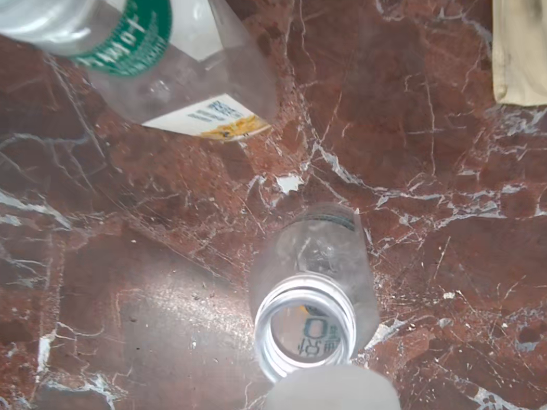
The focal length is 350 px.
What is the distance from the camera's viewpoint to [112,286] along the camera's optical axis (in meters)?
0.331

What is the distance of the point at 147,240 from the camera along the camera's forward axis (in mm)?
320

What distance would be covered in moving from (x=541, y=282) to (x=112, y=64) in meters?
0.310

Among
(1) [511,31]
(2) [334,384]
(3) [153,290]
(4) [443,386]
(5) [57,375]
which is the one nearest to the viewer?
(2) [334,384]

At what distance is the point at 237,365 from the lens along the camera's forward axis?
313 mm

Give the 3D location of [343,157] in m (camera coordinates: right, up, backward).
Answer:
(0.057, 0.034, -0.277)

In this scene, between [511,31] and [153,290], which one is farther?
[153,290]

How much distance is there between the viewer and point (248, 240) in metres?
0.300

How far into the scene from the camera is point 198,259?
0.311m

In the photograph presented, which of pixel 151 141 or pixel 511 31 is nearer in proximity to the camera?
pixel 511 31

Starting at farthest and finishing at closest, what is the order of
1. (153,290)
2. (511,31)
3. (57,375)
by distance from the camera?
(57,375)
(153,290)
(511,31)

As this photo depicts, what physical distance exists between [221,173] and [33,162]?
0.530 ft

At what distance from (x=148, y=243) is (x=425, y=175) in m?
0.236

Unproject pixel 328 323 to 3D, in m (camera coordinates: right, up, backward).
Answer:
(0.022, -0.043, -0.130)

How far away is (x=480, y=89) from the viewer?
0.817 feet

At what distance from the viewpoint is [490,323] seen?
261 millimetres

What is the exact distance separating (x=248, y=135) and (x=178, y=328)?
169mm

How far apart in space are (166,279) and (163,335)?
0.160ft

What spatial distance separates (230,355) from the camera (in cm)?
31.3

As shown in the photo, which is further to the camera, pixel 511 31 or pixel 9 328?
pixel 9 328

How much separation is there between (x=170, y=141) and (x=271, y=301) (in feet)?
0.667

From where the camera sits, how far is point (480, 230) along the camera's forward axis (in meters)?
0.257

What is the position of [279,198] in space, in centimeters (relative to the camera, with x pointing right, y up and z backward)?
(0.7, 0.4, -29.1)
